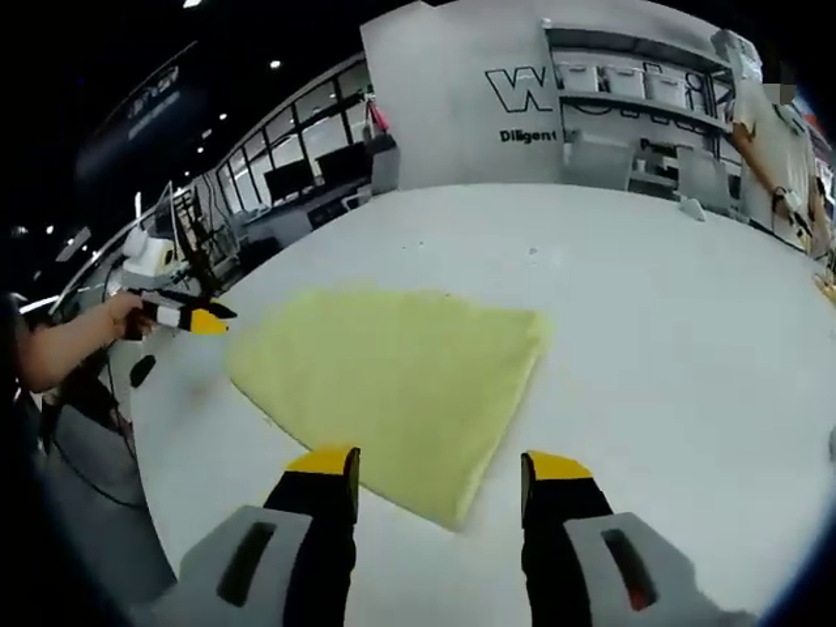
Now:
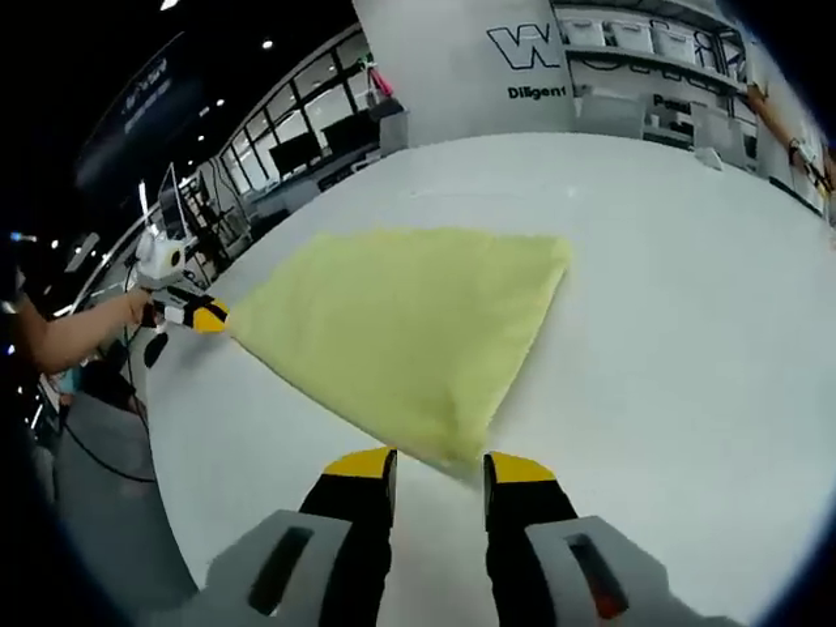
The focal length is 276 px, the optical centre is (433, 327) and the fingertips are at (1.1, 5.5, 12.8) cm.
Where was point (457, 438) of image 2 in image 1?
[444, 501]
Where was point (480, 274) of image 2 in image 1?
[462, 347]
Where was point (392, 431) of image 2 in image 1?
[383, 486]
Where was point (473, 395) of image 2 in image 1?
[457, 466]
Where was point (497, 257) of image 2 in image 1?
[478, 331]
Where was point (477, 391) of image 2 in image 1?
[460, 463]
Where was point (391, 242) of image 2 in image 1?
[384, 304]
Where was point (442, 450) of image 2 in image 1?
[431, 508]
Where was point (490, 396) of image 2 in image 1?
[473, 467]
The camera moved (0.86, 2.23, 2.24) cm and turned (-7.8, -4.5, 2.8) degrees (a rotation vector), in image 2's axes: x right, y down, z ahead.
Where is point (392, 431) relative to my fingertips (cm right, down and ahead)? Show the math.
Same point in image 1: (383, 486)
Lens distortion: too large to triangulate
Depth ≈ 15.0 cm
Right of the camera ≈ -2.3 cm
Down from the camera ≈ 6.0 cm
Offset = (right, down, depth) - fingertips = (-2.3, 6.0, 15.0) - (1.1, 5.5, 12.8) = (-3.4, 0.5, 2.2) cm
Is that point where the fingertips would close? no
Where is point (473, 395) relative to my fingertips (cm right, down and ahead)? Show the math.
Same point in image 1: (457, 466)
Lens distortion: too large to triangulate
Depth ≈ 14.7 cm
Right of the camera = (x - centre x) × depth / focal length = (473 - 433) × 14.7 / 276 = 2.1 cm
Down from the camera = (y - centre y) × depth / focal length = (395 - 327) × 14.7 / 276 = 3.6 cm
Offset = (right, down, depth) - fingertips = (2.1, 3.6, 14.7) - (1.1, 5.5, 12.8) = (1.0, -1.9, 1.9) cm
Is that point where the fingertips would close? no
